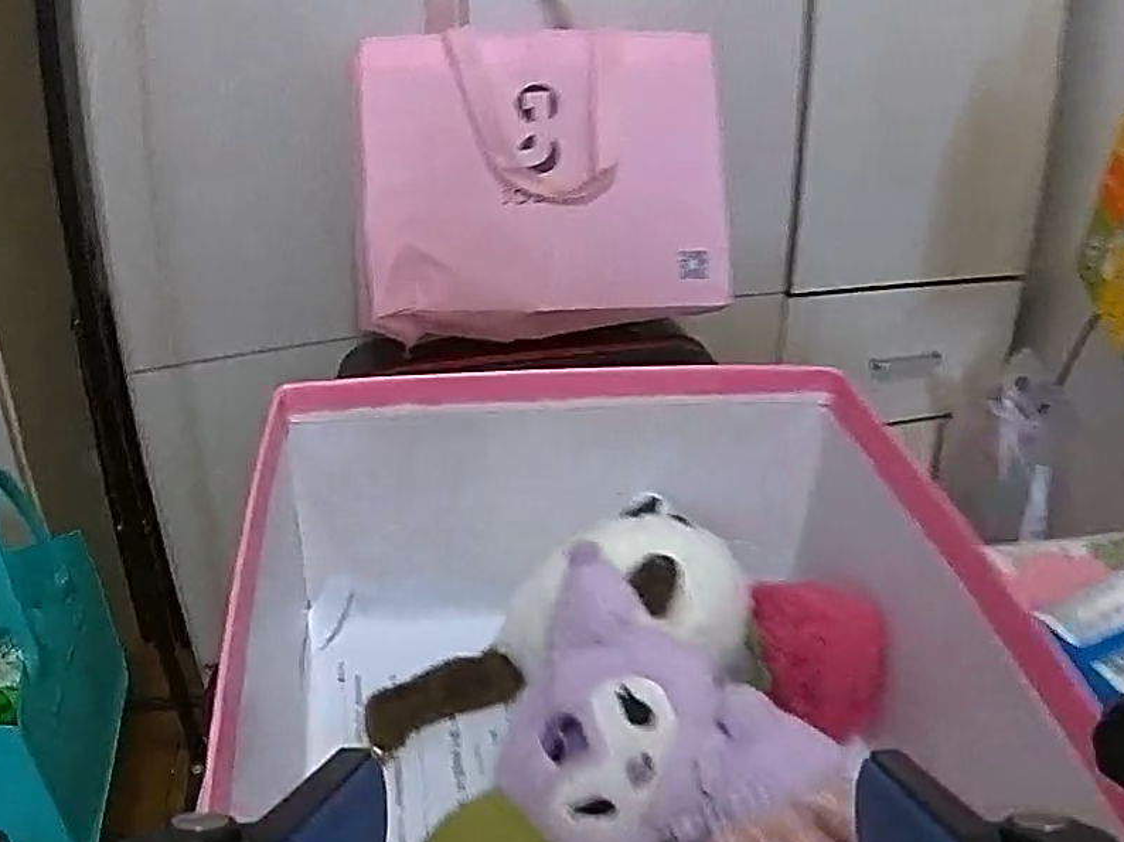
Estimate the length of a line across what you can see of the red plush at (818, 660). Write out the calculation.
Physical span ≈ 4.5 cm
Endpoints: (756, 660), (888, 660)
Span in pixels = 888 - 756 = 132 px
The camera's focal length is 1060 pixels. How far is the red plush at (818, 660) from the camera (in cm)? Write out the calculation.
Depth = focal length · physical span / span in pixels = 1060 · 4.5 / 132 = 36.1 cm
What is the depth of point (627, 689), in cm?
30.5
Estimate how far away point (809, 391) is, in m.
0.384
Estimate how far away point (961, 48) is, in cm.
104.1
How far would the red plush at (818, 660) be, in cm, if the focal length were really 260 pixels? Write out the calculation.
Depth = focal length · physical span / span in pixels = 260 · 4.5 / 132 = 8.9 cm
